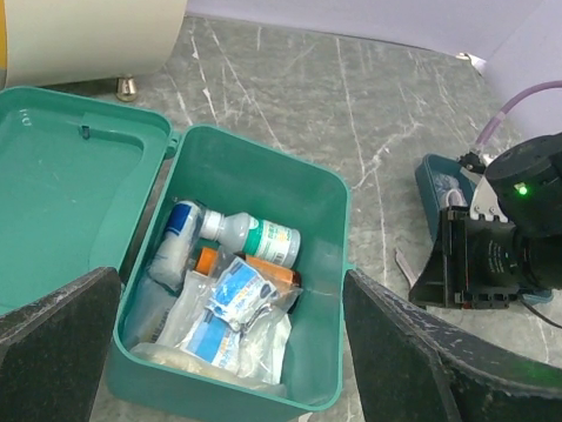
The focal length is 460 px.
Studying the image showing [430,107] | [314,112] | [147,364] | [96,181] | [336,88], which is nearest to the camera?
[147,364]

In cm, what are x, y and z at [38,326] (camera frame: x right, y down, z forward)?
(-5.1, 2.4, 9.1)

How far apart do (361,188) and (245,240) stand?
23.0 cm

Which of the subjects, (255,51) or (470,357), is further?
(255,51)

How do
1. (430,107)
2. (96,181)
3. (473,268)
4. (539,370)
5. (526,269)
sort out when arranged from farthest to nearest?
1. (430,107)
2. (473,268)
3. (526,269)
4. (96,181)
5. (539,370)

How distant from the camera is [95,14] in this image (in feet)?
1.282

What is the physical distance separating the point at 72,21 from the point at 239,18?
43.1 centimetres

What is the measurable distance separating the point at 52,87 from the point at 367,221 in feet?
1.342

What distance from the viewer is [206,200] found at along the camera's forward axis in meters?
0.465

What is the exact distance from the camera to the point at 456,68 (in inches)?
36.57

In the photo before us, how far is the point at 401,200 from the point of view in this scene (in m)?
0.638

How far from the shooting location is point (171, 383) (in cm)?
29.5

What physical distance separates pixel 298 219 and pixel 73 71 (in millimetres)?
266

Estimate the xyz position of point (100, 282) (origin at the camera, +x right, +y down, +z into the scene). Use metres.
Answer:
(-0.052, 0.021, 0.129)

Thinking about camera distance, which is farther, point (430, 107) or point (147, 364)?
point (430, 107)

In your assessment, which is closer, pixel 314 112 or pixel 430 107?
pixel 314 112

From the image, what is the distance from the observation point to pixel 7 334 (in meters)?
0.086

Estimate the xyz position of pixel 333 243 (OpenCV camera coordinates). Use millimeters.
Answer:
(45, 29, 403)

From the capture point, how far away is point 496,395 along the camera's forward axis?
0.056m

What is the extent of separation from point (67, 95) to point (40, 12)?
6.8 cm

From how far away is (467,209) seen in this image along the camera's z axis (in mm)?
460

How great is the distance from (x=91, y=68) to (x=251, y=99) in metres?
0.238

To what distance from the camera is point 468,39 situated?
0.950m
